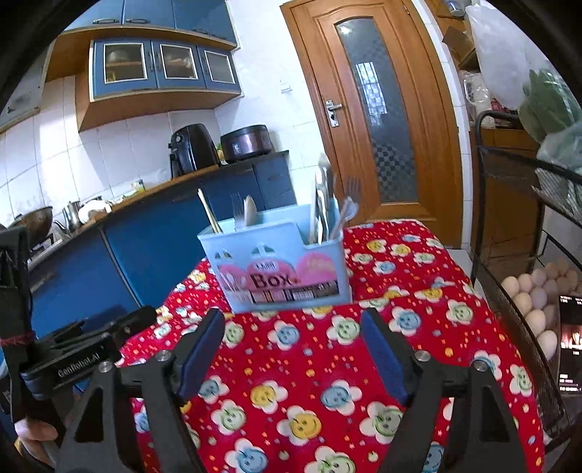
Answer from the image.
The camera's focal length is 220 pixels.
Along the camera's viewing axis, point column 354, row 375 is 19.4 cm out.
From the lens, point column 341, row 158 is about 130.7 cm away.
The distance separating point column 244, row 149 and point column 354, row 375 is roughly 130.5 cm.
